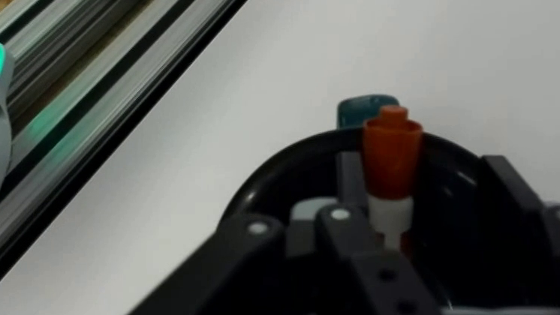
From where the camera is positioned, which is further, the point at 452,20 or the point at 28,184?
the point at 452,20

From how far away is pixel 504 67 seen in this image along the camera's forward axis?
1.010 ft

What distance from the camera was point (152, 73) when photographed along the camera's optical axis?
1.039ft

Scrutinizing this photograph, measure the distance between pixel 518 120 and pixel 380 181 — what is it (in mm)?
161

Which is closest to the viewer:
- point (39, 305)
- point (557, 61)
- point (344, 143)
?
point (344, 143)

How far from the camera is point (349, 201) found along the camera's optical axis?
135 mm

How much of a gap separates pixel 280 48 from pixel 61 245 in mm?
158

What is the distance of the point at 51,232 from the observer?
281 millimetres

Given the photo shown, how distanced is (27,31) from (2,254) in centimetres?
13.6

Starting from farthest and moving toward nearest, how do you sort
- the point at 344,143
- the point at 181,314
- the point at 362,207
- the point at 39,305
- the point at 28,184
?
the point at 28,184, the point at 39,305, the point at 344,143, the point at 362,207, the point at 181,314

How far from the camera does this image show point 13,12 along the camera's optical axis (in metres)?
0.346

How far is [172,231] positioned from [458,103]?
0.547 ft

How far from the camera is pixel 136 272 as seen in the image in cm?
26.8

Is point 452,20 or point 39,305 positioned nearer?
point 39,305

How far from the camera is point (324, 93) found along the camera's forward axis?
1.010 feet

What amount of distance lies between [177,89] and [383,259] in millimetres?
235

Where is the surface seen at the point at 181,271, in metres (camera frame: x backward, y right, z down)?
(-0.107, -0.018, 0.022)

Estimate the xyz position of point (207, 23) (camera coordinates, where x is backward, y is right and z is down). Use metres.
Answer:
(-0.337, -0.044, -0.082)

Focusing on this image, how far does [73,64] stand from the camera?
0.366 m

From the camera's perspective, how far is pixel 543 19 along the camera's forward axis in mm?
322

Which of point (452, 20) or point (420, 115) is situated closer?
point (420, 115)

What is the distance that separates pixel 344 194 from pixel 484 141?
0.174m

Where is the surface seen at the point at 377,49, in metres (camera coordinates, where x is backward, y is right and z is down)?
(-0.320, 0.058, -0.064)
